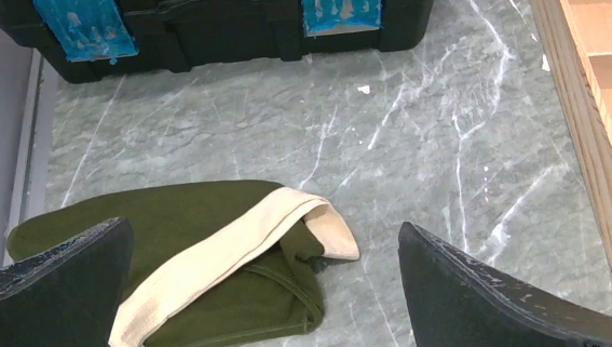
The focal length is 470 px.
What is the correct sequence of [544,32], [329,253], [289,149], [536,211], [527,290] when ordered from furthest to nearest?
[544,32] → [289,149] → [536,211] → [329,253] → [527,290]

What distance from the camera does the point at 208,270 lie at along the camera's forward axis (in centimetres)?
36.7

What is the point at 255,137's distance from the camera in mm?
447

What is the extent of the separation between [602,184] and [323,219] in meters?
0.220

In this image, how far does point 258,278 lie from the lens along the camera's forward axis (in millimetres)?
373

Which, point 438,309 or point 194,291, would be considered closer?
point 438,309

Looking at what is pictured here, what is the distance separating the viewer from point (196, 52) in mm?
471

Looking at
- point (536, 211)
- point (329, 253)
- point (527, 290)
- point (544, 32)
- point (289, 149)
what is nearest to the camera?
point (527, 290)

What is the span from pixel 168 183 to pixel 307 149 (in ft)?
0.435

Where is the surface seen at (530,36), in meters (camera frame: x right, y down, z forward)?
(0.227, -0.139, 0.482)

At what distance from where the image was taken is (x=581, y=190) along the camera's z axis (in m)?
0.397

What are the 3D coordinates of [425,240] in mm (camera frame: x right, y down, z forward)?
(31, 18, 124)

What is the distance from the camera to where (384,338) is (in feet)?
1.150

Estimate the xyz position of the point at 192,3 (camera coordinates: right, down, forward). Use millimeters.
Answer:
(-96, -143, 389)

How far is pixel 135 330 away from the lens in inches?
13.69

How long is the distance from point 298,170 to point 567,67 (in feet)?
0.845

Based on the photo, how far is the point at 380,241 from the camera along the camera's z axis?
388 mm

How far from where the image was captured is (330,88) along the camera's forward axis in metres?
0.469

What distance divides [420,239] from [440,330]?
0.083 feet

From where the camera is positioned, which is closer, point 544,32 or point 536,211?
point 536,211

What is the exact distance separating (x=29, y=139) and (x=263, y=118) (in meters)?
0.263

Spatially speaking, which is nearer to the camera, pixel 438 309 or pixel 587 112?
pixel 438 309

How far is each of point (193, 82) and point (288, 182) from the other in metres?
0.159
